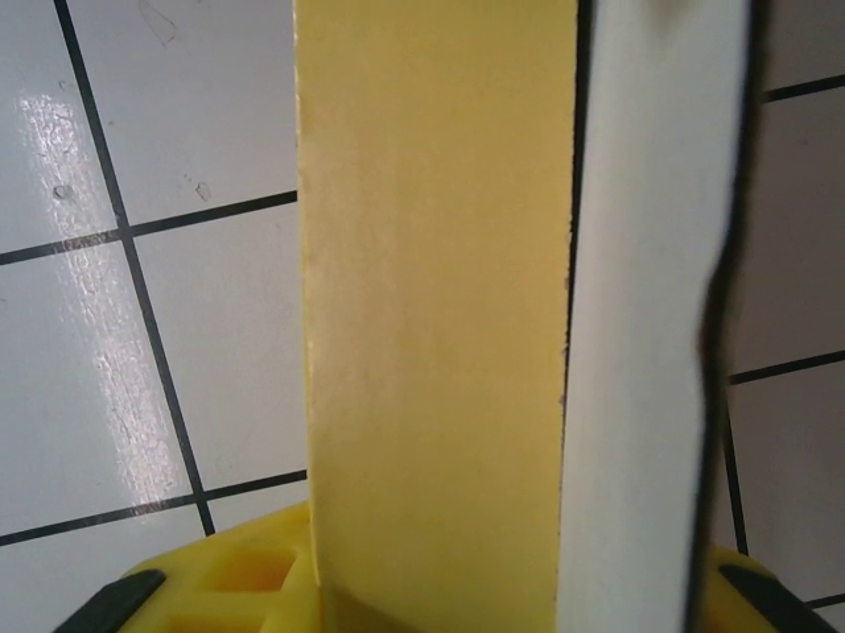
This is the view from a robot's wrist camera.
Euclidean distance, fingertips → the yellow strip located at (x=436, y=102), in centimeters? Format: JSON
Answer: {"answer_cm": 6.9}
